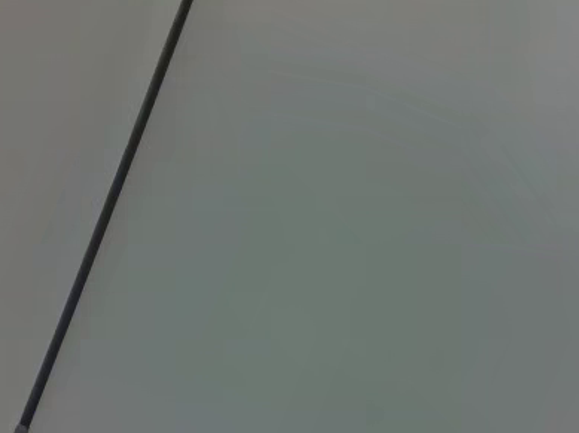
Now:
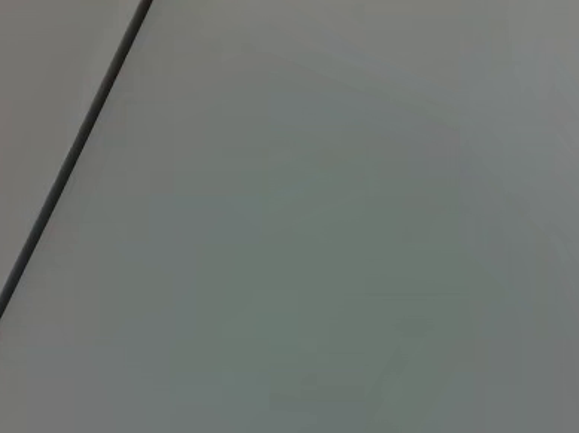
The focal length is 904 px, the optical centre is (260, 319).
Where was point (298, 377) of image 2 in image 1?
[354, 385]
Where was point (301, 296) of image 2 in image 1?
[351, 306]
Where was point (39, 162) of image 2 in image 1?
[85, 193]
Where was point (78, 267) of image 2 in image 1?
[131, 292]
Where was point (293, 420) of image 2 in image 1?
[353, 428]
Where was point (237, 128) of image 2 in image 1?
[276, 144]
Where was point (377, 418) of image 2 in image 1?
[436, 421]
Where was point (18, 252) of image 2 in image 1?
[72, 282]
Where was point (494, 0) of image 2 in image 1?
out of view
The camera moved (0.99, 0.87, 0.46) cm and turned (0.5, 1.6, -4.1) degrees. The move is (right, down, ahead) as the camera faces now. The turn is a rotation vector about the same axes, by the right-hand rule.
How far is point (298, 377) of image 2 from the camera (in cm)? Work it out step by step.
Same point in image 1: (354, 385)
Lens distortion: small
With the camera's turn undone = (354, 385) rotated by (-0.5, -1.6, 4.1) degrees = (323, 398)
Parallax in x = 323 - 298 = 25 px
Pixels from centre = 323 - 260 = 63 px
Depth = (focal length * move right - pixels from centre * move ahead) / parallax = (904 * 0.99 - 63 * 0.46) / 25 = (894.96 - 28.98) / 25 = 865.98 / 25 = 34.6 cm
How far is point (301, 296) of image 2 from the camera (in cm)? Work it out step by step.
Same point in image 1: (351, 306)
Lens distortion: small
With the camera's turn undone = (351, 306) rotated by (-0.5, -1.6, 4.1) degrees = (326, 320)
Parallax in x = 326 - 301 = 25 px
Pixels from centre = 326 - 260 = 66 px
Depth = (focal length * move right - pixels from centre * move ahead) / parallax = (904 * 0.99 - 66 * 0.46) / 25 = (894.96 - 30.36) / 25 = 864.6 / 25 = 34.6 cm
